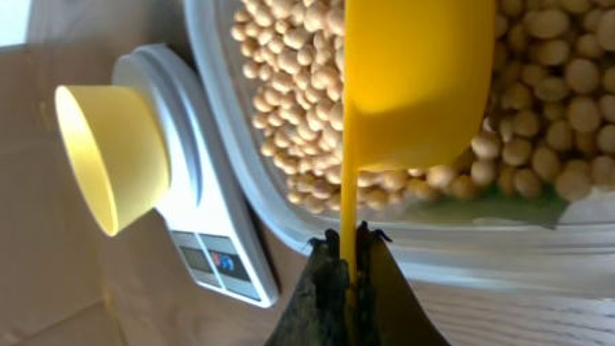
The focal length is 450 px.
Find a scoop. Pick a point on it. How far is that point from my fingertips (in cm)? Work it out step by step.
Where the fingertips would meet: pixel (334, 277), depth ~ 9.5 cm
Scoop: pixel (418, 54), depth ~ 9.1 cm
Ahead = object depth - fingertip depth = 9.1 - 9.5 = -0.4 cm
Right of the fingertips ~ 1.7 cm
Down from the fingertips ~ -4.7 cm
Straight-line distance = sqrt(ahead**2 + right**2 + down**2) = sqrt((-0.4)**2 + 1.7**2 + (-4.7)**2) = 5.0 cm
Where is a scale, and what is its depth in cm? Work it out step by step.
Pixel: (203, 209)
Edges: (141, 46), (237, 298)
Apparent span = sqrt((237 - 141)**2 + (298 - 46)**2) = 270 px
True span ~ 21.8 cm
Distance = focal length * true span / apparent span = 450 * 21.8 / 270 = 36.3 cm
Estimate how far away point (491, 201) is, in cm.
10.7
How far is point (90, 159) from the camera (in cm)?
38.4
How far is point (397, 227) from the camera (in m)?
0.12
